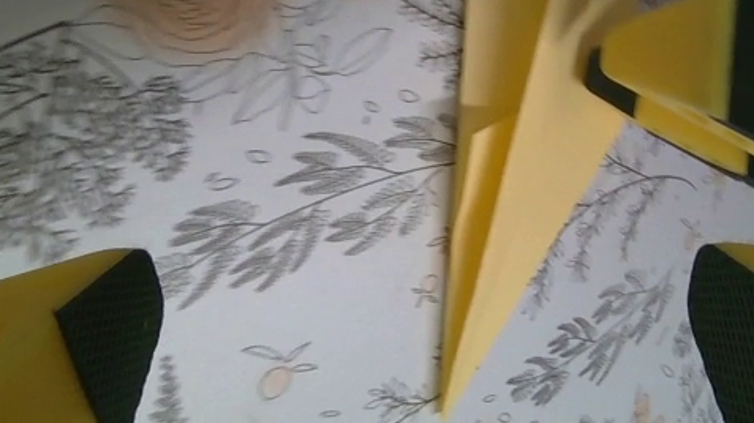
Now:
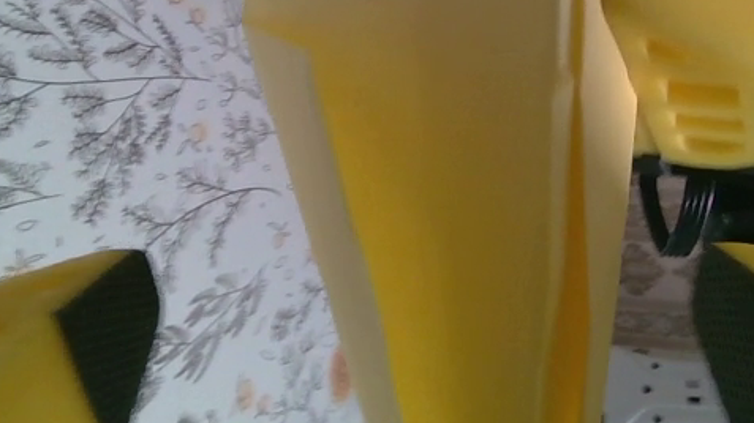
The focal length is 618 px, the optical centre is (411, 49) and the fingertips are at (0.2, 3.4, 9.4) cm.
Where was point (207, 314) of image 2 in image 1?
[614, 313]
